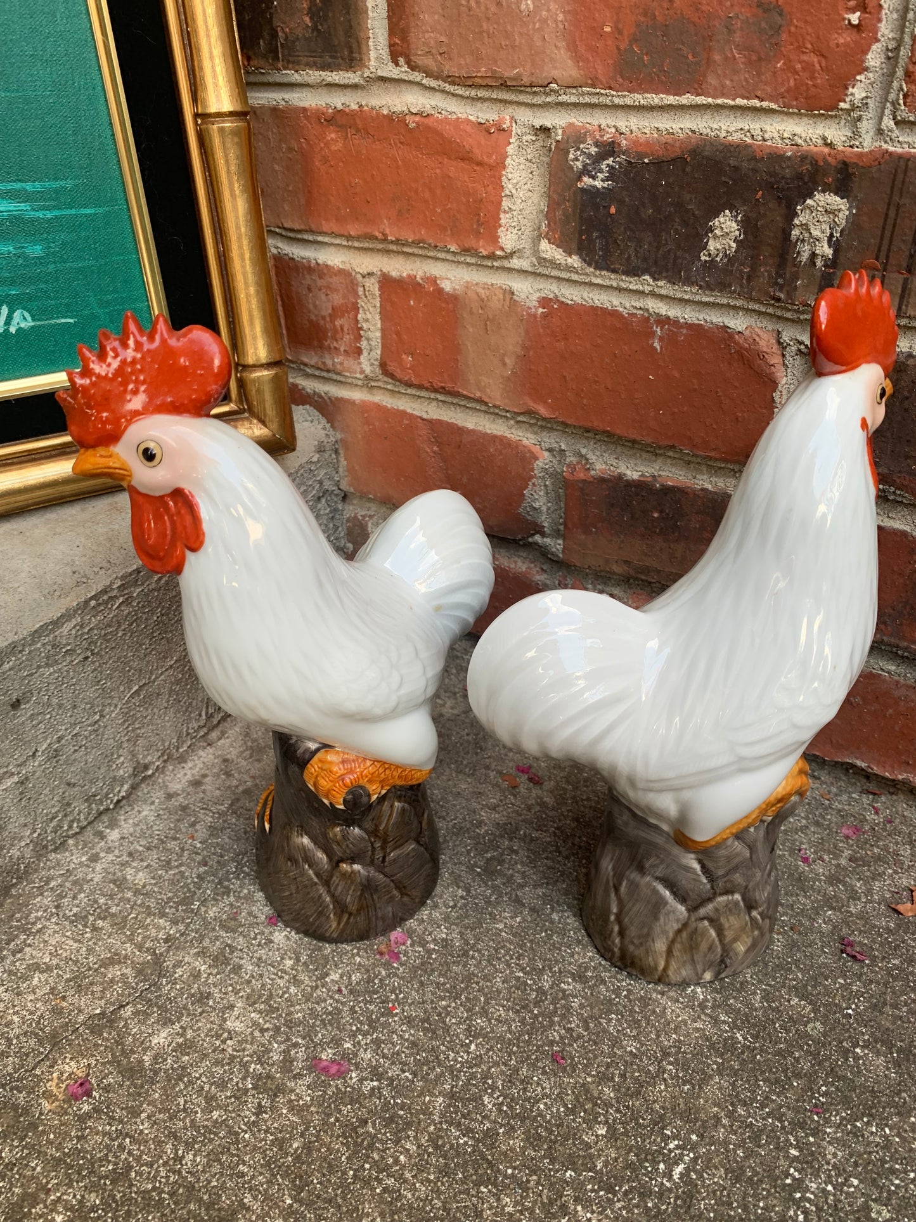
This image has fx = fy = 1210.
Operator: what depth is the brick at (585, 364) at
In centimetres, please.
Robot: roughly 60.1 cm
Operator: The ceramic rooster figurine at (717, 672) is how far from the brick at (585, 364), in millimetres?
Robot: roughly 203 mm
